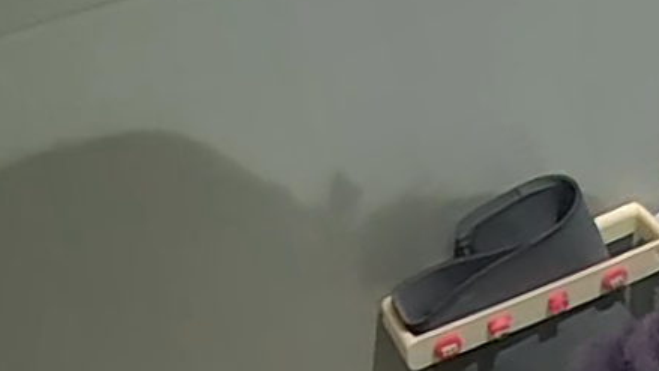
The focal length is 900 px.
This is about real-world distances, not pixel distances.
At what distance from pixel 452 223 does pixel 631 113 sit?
171mm

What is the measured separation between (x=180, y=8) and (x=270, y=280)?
260mm

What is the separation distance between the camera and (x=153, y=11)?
54.3cm

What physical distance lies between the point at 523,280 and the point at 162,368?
31.1 centimetres

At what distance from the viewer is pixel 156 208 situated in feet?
2.093

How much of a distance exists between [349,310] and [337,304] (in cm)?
1.5

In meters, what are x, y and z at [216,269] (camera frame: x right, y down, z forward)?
(-0.087, 0.065, 0.701)

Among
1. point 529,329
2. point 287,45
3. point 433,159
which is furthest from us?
point 529,329

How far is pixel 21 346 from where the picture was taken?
732mm

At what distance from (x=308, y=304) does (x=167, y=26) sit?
289 millimetres

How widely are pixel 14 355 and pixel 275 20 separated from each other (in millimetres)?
364

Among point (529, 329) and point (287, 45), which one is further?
point (529, 329)

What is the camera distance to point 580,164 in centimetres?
73.6

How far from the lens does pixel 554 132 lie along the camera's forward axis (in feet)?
2.292

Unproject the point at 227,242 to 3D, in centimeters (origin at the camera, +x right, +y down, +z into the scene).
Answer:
(-7.7, 4.3, 68.1)

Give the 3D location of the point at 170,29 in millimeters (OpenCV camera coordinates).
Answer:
(-99, -98, 563)

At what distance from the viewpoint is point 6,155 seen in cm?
58.4

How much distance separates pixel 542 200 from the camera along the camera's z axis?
2.387 ft

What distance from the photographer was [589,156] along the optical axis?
2.409ft

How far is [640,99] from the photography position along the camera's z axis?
71.3 centimetres

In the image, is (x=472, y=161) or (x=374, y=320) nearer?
(x=472, y=161)

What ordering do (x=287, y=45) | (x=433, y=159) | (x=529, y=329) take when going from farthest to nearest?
(x=529, y=329) > (x=433, y=159) > (x=287, y=45)
